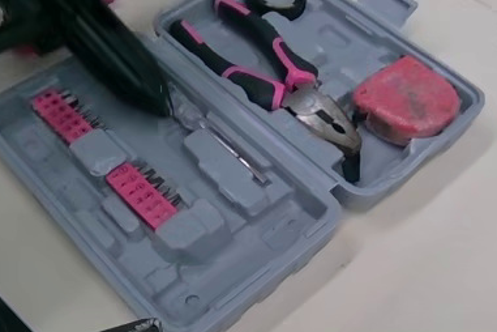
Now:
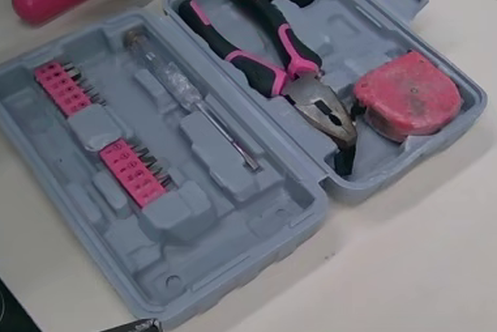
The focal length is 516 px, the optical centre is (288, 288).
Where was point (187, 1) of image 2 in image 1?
[178, 21]
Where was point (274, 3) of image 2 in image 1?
[265, 17]
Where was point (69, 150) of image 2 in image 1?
[74, 177]
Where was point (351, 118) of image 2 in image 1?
[354, 125]
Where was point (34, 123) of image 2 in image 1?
[35, 152]
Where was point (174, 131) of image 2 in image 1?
[178, 150]
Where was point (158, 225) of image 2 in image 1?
[173, 245]
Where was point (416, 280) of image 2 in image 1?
[434, 280]
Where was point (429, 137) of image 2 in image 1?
[433, 139]
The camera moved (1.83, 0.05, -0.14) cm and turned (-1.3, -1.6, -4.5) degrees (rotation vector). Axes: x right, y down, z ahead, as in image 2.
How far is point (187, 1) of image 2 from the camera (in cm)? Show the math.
Same point in image 1: (178, 21)
Lens distortion: small
Without the rotation = (178, 21) rotated by (1.3, 1.6, 4.5) degrees = (214, 0)
Disparity in x = 214 - 187 = 27 px
Pixels from centre = 214 - 288 = -74 px
Depth = (focal length * move right - pixels from centre * move ahead) / disparity = (516 * 1.83 - (-74) * (-0.14)) / 27 = (944.28 - 10.36) / 27 = 933.92 / 27 = 34.6 cm
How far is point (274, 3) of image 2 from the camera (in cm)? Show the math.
Same point in image 1: (265, 17)
Lens distortion: small
Without the rotation = (265, 17) rotated by (1.3, 1.6, 4.5) degrees = (301, 2)
Disparity in x = 301 - 274 = 27 px
Pixels from centre = 301 - 288 = 13 px
Depth = (focal length * move right - pixels from centre * move ahead) / disparity = (516 * 1.83 - 13 * (-0.14)) / 27 = (944.28 - (-1.82)) / 27 = 946.1 / 27 = 35.0 cm
